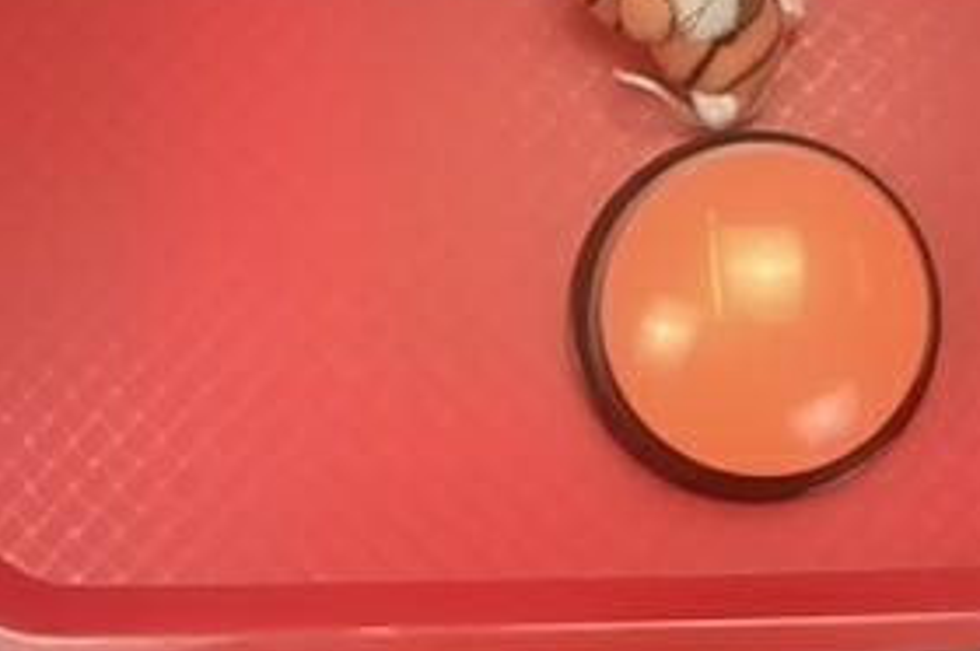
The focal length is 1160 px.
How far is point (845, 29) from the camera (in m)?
0.28
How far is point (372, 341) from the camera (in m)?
0.28
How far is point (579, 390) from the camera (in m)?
0.28
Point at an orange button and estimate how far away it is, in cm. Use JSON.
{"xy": [761, 316], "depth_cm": 24.3}
